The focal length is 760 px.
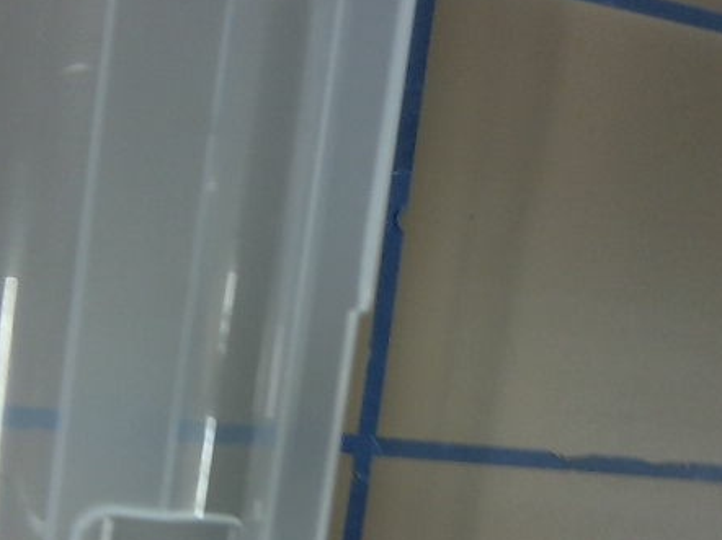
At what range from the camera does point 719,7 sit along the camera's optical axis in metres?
0.404

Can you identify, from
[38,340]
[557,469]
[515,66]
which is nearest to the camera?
[38,340]

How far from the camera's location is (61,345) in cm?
33.9

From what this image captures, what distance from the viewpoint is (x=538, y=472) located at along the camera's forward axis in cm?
40.4

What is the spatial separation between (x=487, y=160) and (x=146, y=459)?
0.220 meters

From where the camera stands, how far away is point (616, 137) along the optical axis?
397 millimetres

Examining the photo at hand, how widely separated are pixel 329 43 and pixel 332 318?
0.130m

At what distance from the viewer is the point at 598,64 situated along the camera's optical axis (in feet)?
1.282

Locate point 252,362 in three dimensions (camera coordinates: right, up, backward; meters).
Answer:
(-0.052, -0.045, -0.361)

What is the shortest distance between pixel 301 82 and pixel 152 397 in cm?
16.3

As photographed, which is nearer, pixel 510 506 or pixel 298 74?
pixel 298 74

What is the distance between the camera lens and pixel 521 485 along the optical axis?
0.402m

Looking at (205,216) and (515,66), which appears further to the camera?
(515,66)

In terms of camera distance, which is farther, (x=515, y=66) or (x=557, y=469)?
(x=557, y=469)

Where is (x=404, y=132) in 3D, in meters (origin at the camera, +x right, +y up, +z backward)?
(0.021, 0.066, -0.370)

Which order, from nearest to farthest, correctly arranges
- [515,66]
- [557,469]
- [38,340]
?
[38,340]
[515,66]
[557,469]

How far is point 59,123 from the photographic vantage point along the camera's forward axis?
33.1 centimetres

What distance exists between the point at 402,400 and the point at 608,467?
0.408 feet

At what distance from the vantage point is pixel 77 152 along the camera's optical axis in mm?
334

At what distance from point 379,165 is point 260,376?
0.116 m

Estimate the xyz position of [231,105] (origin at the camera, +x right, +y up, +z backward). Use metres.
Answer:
(-0.059, 0.075, -0.349)

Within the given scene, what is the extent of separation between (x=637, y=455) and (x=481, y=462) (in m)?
0.091

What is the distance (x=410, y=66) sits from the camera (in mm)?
368
